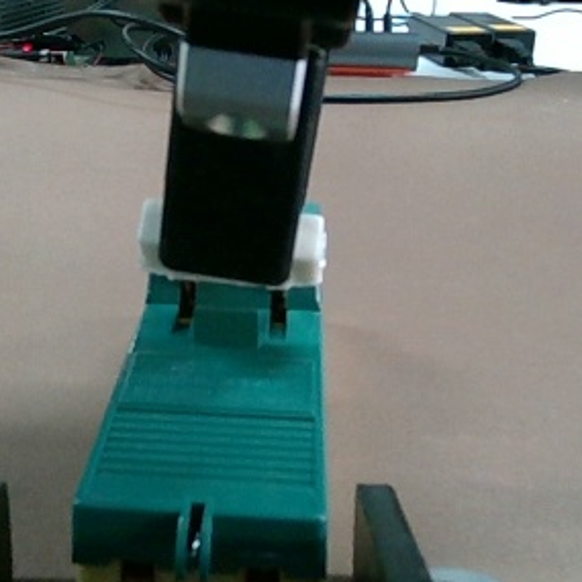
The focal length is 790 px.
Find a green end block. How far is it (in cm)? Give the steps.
Location: (203, 493)
Edges: (94, 449), (326, 463)
Size in the image = √((326 − 94)² + (463 − 449)²) = 232 px
Actual size ≈ 4.3 cm
Distance from the camera = focal length × actual size / size in the image = 790 × 4.3 / 232 = 14.6 cm
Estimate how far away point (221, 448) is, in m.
0.15
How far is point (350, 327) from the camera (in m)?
0.25
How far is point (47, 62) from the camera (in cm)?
66.0
